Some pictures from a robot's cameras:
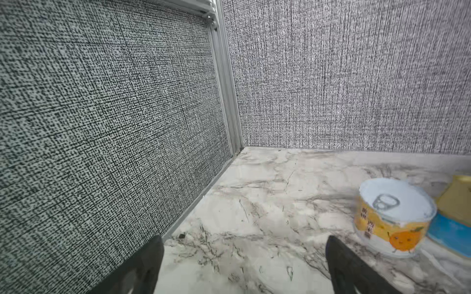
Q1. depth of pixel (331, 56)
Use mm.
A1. 408 mm.

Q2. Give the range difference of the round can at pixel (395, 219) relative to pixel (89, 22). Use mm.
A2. -65 mm.

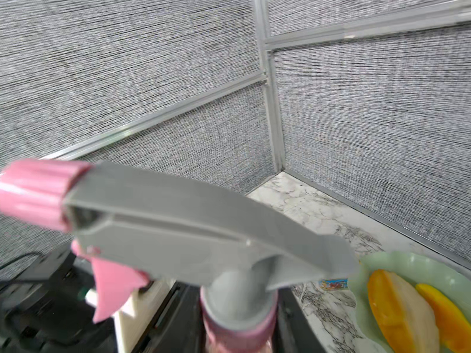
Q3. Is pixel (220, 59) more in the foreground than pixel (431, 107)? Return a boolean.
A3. False

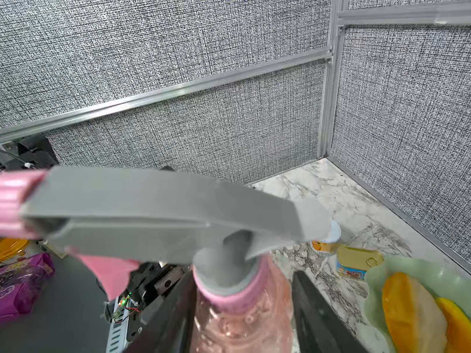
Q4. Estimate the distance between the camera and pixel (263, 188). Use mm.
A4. 778 mm.

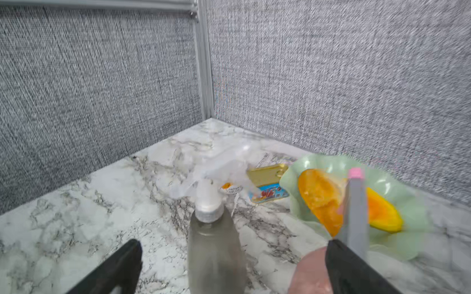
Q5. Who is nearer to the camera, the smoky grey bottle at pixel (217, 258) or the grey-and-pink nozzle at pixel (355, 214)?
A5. The grey-and-pink nozzle.

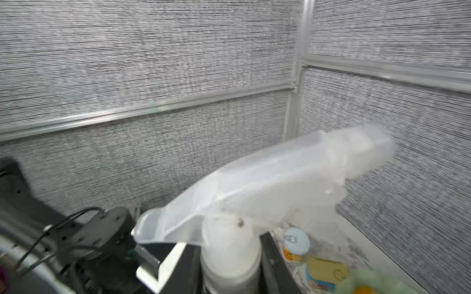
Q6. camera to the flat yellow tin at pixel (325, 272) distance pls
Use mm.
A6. 435 mm.

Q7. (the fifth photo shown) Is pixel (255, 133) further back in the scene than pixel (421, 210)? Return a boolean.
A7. True

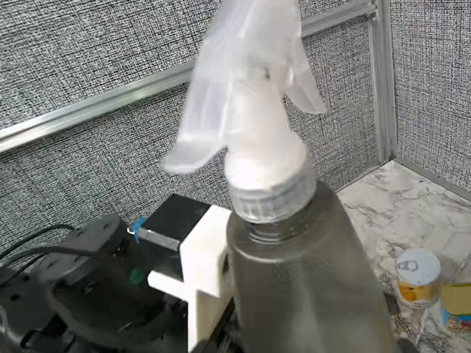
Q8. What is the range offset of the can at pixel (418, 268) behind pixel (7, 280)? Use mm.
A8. 182 mm.

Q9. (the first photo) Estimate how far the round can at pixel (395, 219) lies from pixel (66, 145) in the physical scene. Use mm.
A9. 433 mm.

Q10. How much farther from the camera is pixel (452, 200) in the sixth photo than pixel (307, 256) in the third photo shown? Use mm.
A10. 107 mm.

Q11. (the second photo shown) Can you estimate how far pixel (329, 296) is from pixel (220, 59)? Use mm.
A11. 684 mm.

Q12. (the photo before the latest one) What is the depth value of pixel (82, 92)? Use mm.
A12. 459 mm.

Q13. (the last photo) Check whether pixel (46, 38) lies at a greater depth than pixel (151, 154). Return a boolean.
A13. False

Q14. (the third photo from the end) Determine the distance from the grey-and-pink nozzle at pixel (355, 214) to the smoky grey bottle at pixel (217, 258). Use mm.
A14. 145 mm.

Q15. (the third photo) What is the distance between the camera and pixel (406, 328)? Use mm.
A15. 334 mm.

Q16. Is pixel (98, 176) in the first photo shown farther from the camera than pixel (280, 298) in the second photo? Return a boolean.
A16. True

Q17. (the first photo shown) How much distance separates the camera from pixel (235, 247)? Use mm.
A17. 235 mm.

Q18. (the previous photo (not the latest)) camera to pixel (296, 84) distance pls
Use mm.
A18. 724 mm.

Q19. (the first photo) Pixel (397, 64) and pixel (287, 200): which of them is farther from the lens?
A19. Pixel (397, 64).

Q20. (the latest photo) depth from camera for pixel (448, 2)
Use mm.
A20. 542 mm.

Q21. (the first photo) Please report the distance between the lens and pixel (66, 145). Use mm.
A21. 232 mm.

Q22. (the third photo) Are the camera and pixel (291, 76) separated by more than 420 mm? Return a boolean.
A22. True

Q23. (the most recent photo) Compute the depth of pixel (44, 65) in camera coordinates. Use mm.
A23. 597 mm.

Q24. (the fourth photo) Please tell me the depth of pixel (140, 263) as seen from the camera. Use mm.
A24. 97 mm.

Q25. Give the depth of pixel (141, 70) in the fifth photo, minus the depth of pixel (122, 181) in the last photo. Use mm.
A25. -210 mm.

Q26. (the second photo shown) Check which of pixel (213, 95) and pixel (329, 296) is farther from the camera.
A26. Pixel (213, 95).

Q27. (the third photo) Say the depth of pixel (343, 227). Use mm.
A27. 583 mm.

